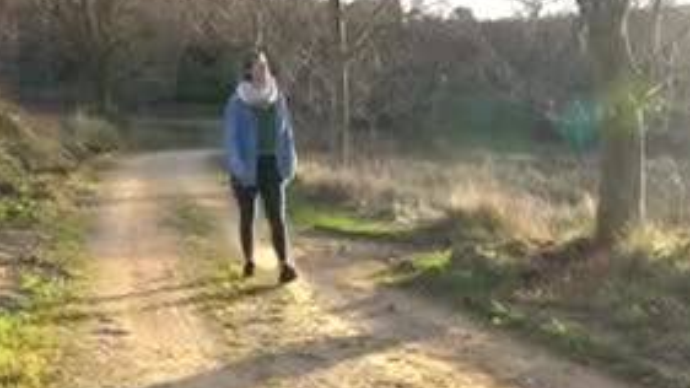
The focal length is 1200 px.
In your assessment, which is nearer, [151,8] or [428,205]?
[428,205]

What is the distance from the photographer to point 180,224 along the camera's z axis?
659 inches

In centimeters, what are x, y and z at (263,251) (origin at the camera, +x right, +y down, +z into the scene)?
(-94, 67, 1399)

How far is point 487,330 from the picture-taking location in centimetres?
963

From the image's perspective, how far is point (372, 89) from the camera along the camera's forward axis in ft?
141

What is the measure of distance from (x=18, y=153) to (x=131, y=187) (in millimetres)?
5403

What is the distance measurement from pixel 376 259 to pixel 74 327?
5.69 metres

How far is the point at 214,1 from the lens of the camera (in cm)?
4447

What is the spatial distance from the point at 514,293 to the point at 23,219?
8.00 meters

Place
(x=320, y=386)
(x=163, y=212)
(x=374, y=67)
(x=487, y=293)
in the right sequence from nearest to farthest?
1. (x=320, y=386)
2. (x=487, y=293)
3. (x=163, y=212)
4. (x=374, y=67)

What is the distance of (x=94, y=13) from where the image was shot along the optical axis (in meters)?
57.5

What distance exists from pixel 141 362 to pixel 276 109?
3.95 metres

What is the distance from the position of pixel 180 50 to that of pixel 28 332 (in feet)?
196

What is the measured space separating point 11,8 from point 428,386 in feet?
172

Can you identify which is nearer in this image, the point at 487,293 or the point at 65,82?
the point at 487,293

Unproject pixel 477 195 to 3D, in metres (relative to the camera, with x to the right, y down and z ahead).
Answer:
(1.99, 0.02, 18.08)

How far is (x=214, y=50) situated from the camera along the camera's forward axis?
63989 millimetres

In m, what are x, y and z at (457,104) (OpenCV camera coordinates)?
(5.61, -4.45, 59.95)

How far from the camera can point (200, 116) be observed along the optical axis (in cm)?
6754

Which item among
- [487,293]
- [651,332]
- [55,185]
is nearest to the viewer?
[651,332]

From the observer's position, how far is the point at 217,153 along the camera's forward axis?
41.6m

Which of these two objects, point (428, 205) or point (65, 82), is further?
point (65, 82)

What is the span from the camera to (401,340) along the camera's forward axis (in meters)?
9.02
